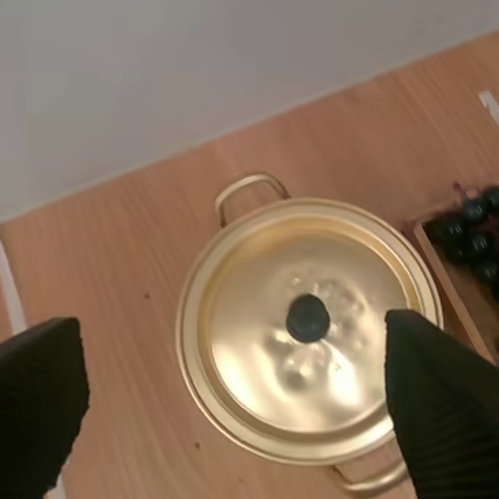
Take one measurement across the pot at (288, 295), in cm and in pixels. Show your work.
Actual size ≈ 17.1 cm
Edges: (268, 458), (356, 208)
Apparent size = √((356 - 268)² + (458 - 208)²) = 265 px
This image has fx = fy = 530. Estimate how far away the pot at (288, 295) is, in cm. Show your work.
Depth = focal length × actual size / apparent size = 530 × 17.1 / 265 = 34.2 cm
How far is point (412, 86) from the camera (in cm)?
49.8
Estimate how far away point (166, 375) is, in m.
0.407
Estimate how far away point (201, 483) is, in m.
0.376
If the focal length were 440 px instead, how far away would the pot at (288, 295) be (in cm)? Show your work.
Depth = focal length × actual size / apparent size = 440 × 17.1 / 265 = 28.4 cm
